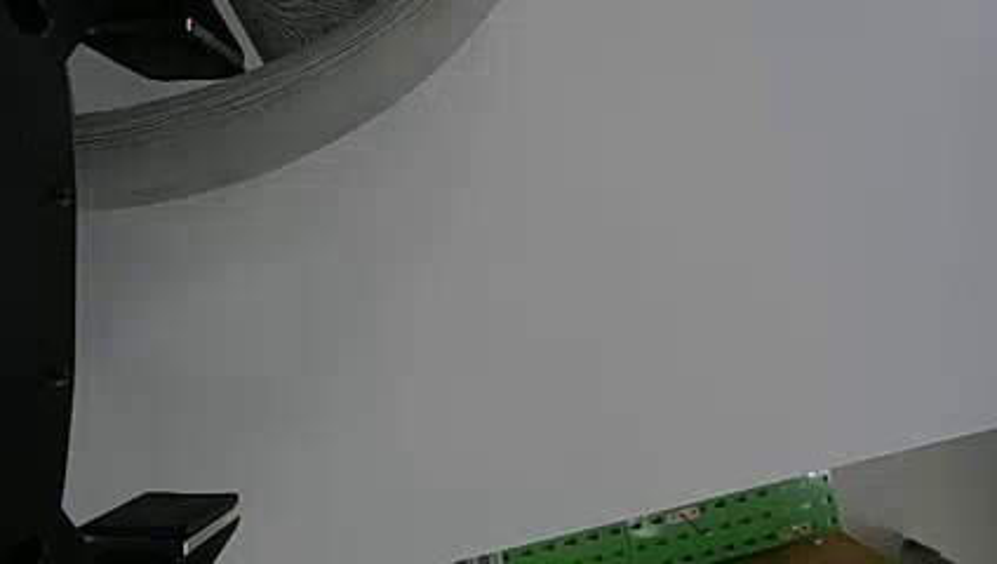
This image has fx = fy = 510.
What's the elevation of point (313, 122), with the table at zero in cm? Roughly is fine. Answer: 9 cm
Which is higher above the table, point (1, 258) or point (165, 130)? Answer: Point (1, 258)
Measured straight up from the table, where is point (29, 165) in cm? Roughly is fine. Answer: 13 cm
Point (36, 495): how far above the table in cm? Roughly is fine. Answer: 13 cm
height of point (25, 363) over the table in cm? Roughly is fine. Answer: 13 cm
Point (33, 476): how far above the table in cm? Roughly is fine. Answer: 13 cm
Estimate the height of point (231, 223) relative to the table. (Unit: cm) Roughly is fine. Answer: 0 cm
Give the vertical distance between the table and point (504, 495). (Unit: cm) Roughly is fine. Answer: 0 cm
